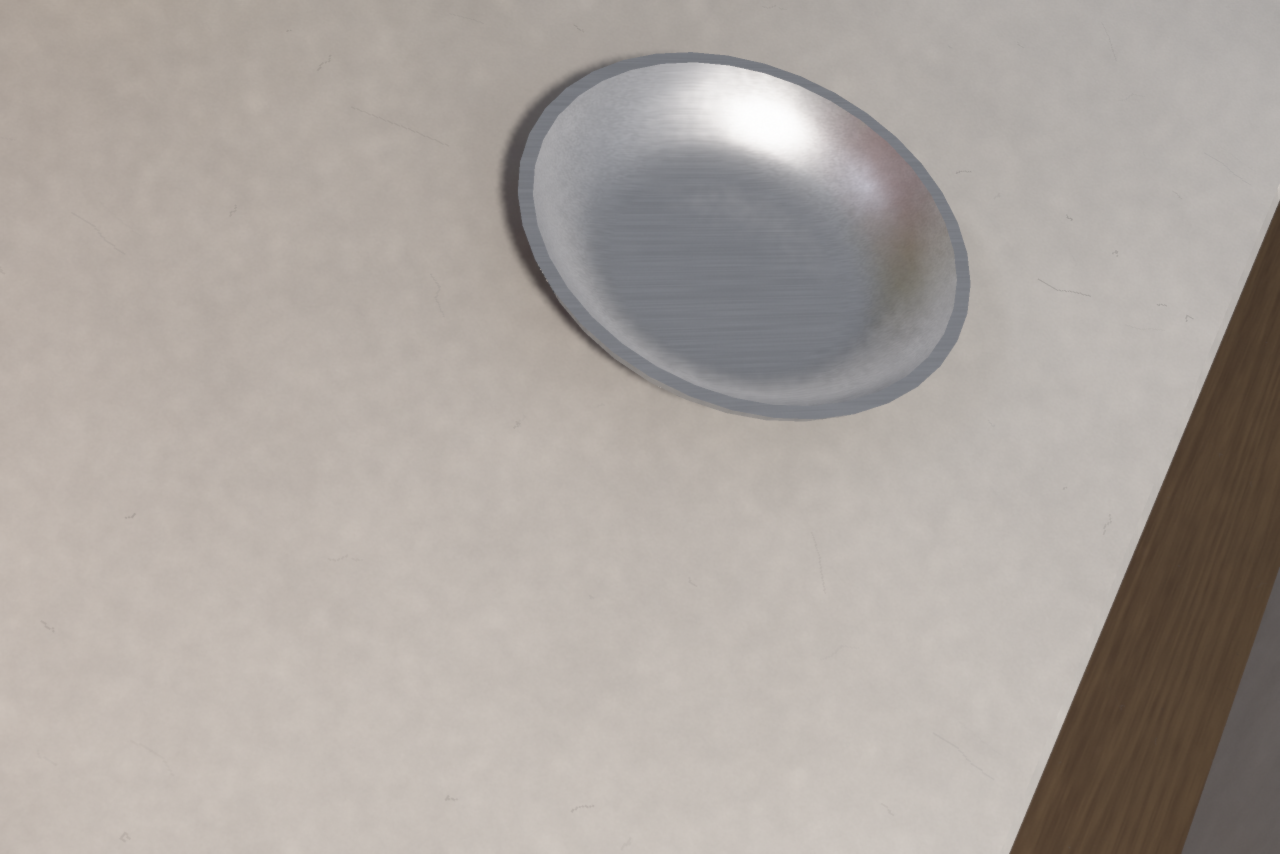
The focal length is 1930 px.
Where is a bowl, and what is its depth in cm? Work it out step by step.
Location: (743, 237)
Edge pixels: (520, 163), (967, 312)
Size in the image = sqrt((967 - 520)**2 + (312 - 163)**2) = 471 px
True size ~ 9.4 cm
Depth = focal length * true size / size in the image = 1930 * 9.4 / 471 = 38.5 cm
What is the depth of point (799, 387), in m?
0.38
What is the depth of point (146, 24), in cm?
39.8
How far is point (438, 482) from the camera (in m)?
0.35
